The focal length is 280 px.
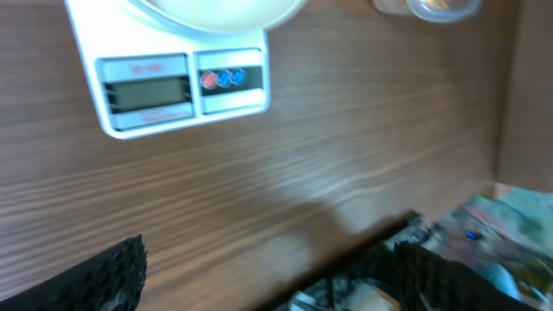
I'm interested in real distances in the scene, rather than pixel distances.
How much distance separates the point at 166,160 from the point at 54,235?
0.340 feet

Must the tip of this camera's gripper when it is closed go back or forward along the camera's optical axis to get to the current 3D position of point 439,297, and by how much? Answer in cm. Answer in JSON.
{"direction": "back", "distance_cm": 1.9}

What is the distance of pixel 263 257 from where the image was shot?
1.146 feet

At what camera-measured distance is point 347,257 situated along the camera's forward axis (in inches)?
17.62

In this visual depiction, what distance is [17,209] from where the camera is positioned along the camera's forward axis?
0.677ft

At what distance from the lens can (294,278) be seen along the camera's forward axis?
15.30 inches

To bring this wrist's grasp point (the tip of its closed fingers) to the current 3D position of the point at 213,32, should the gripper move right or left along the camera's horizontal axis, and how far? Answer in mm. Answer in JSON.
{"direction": "left", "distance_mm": 35}

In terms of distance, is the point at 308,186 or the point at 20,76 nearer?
the point at 20,76

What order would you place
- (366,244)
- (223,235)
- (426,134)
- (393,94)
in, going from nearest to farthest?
(223,235) < (393,94) < (366,244) < (426,134)

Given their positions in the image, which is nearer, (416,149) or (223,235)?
(223,235)

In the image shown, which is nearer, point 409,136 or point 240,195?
point 240,195

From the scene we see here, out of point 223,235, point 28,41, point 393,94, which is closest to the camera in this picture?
point 28,41

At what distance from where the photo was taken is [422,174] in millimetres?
526

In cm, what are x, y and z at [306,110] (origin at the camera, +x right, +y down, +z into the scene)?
(3.5, -5.6, 34.1)

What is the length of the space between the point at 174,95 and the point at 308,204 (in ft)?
0.722

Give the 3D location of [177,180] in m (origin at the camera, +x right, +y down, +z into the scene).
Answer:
(-0.096, 0.023, 0.270)

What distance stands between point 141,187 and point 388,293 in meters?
0.364

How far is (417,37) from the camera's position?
437 millimetres

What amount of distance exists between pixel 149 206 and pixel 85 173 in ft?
0.198

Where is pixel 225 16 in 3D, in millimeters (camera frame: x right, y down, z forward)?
(-39, -105, 210)

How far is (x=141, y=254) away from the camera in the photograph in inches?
3.72

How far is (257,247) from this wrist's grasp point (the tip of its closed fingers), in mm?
258

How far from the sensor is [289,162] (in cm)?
34.2

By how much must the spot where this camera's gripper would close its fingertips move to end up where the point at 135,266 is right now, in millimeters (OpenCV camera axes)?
(-44, 2, -6)

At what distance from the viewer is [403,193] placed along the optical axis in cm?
50.5

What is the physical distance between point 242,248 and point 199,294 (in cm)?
6.7

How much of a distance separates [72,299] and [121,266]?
0.059 feet
